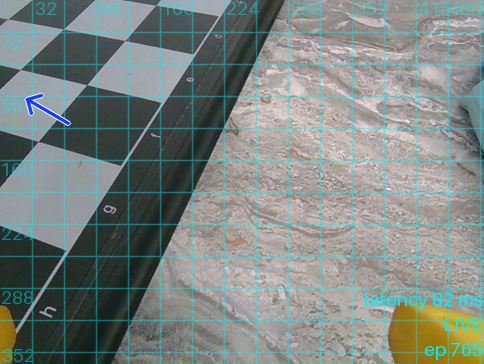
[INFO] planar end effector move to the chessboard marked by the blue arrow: Left by 8.2 centimetres; up by 3.2 centimetres
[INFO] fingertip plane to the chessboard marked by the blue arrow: 10.8 centimetres
